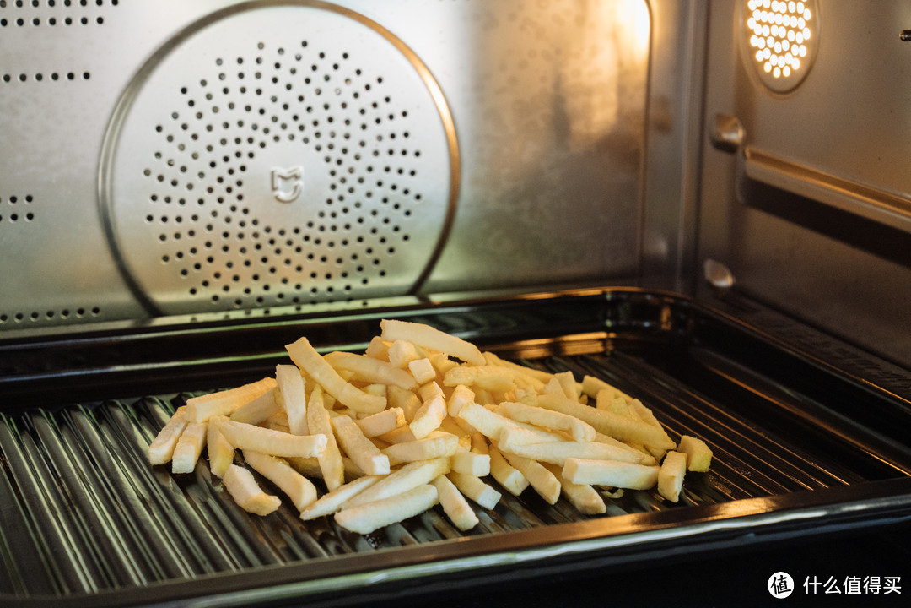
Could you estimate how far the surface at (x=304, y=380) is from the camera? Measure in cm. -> 69.9 centimeters
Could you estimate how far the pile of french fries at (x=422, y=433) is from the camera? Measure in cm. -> 65.9 centimeters
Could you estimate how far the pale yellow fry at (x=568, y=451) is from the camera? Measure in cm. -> 65.9 centimeters
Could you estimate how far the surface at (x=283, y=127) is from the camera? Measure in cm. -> 83.8 centimeters
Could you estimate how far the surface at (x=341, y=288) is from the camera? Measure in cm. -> 87.8 centimeters
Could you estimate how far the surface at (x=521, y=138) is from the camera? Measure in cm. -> 88.9 centimeters
